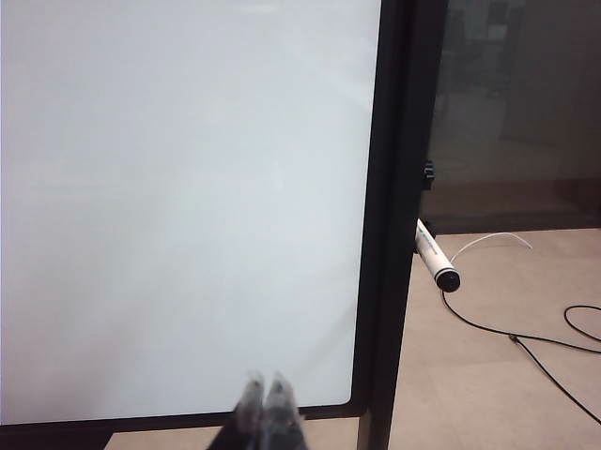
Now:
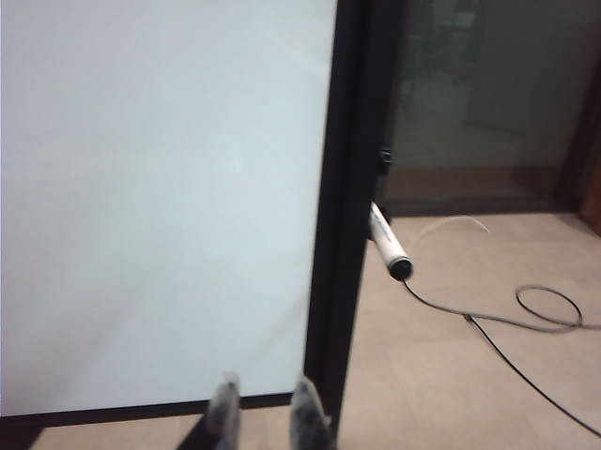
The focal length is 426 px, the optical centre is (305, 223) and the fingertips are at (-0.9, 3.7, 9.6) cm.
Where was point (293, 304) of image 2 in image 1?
[340, 318]
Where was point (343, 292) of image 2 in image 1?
[391, 305]
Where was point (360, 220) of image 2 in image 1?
[405, 235]
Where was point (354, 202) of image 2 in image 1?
[399, 216]
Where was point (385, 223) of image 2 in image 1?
[430, 236]
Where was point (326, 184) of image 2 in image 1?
[371, 200]
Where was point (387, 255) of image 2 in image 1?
[433, 266]
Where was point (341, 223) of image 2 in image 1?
[387, 237]
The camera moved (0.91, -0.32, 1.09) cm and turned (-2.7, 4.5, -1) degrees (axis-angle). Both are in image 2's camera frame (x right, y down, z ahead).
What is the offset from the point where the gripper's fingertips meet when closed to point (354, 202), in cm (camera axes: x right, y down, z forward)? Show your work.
Match in image 1: (399, 216)
Lens distortion: small
Without the rotation = (399, 216) rotated by (2.7, -4.5, 1) degrees = (365, 197)
Disparity in x = 365 - 354 = 11 px
Pixels from centre = 365 - 305 = 60 px
Depth = (focal length * move right - pixels from centre * move ahead) / disparity = (426 * 0.91 - 60 * 1.09) / 11 = (387.66 - 65.4) / 11 = 322.26 / 11 = 29.3 cm
Right of the camera = (x - centre x) * depth / focal length = (354 - 305) * 29.3 / 426 = 3.4 cm
Down from the camera = (y - centre y) * depth / focal length = (202 - 223) * 29.3 / 426 = -1.4 cm
Offset = (right, down, depth) - fingertips = (3.4, -1.4, 29.3) - (-0.9, 3.7, 9.6) = (4.3, -5.1, 19.7) cm
Would the fingertips close on that exact spot? no
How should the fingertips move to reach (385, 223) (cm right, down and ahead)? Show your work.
Match in image 1: (430, 236)
Lens distortion: small
Without the rotation = (430, 236) rotated by (2.7, -4.5, 1) degrees = (394, 218)
Disparity in x = 394 - 385 = 9 px, too small to triangulate
Depth ≈ 30.7 cm
Right of the camera = (x - centre x) * depth / focal length = (385 - 305) * 30.7 / 426 = 5.8 cm
Down from the camera = (y - centre y) * depth / focal length = (223 - 223) * 30.7 / 426 = 0.0 cm
Offset = (right, down, depth) - fingertips = (5.8, 0.0, 30.7) - (-0.9, 3.7, 9.6) = (6.7, -3.7, 21.1) cm
Would the fingertips close on that exact spot? no
